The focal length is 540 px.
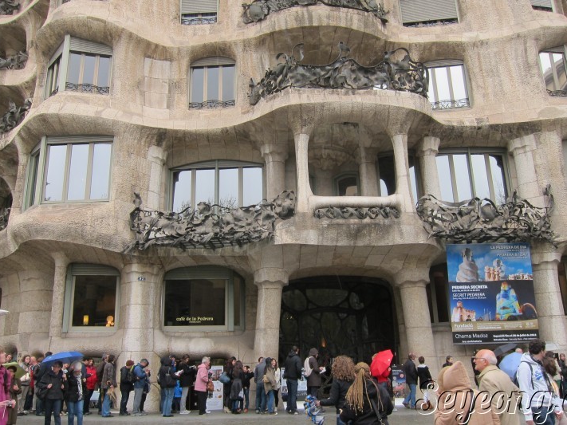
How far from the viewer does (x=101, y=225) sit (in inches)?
648

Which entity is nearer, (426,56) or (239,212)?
(239,212)

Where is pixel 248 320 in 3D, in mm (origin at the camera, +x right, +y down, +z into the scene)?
(-1167, 3610, 18096)

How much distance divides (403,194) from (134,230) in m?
8.35

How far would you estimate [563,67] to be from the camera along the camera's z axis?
19594mm

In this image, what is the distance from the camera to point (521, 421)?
40.3ft

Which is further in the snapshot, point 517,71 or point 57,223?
point 517,71

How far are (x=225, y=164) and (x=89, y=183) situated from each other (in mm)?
4593

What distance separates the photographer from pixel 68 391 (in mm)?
10418

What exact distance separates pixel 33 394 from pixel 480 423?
515 inches

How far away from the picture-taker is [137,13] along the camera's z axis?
63.8ft

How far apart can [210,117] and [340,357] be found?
13.7 m

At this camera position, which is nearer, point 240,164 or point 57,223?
point 57,223

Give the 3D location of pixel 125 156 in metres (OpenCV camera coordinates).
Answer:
(-5.10, -1.81, 17.64)

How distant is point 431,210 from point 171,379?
28.9 feet

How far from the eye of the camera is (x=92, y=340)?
55.0ft

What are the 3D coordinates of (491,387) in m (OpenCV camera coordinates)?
(2.04, 1.71, 5.29)

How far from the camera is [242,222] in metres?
16.1

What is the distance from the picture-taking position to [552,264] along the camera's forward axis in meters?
17.2

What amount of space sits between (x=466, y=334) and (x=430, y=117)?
6933 mm

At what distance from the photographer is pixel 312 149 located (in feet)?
62.4
